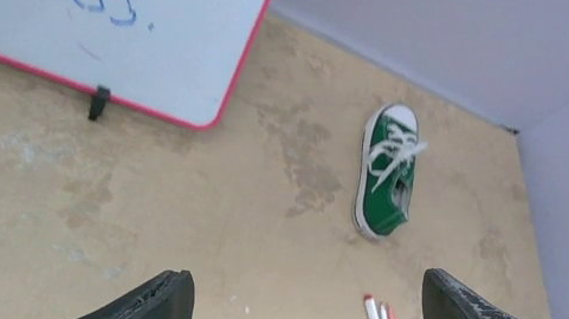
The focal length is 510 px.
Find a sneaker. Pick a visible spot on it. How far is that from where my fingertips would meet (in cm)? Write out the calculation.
Where the fingertips would meet: at (306, 282), depth: about 14.8 cm
Sneaker: at (393, 144), depth: about 77.5 cm
Forward = object depth - fingertip depth = 77.5 - 14.8 = 62.7 cm
Right of the fingertips: about 10.0 cm
Down from the fingertips: about -10.4 cm
Distance = sqrt(forward^2 + right^2 + down^2) = sqrt(62.7^2 + 10.0^2 + (-10.4)^2) = 64.3 cm
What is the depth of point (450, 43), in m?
0.898
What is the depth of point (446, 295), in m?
0.121
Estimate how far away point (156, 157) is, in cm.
59.1
